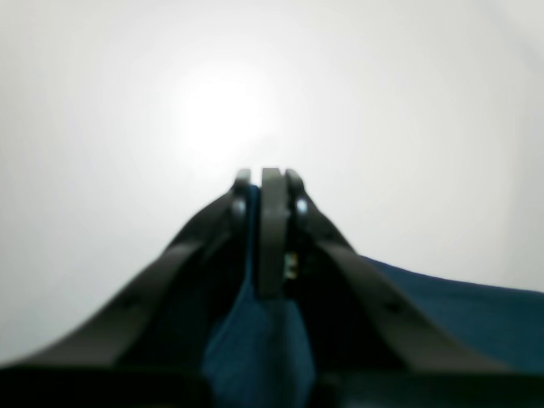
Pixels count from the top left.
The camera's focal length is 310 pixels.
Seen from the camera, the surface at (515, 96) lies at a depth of 7.9 in.
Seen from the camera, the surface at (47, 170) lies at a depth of 5.3 in.
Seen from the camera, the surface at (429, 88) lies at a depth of 7.3 in.
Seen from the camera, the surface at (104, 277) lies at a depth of 5.2 in.
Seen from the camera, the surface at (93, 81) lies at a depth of 5.7 in.
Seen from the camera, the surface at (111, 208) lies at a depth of 5.4 in.
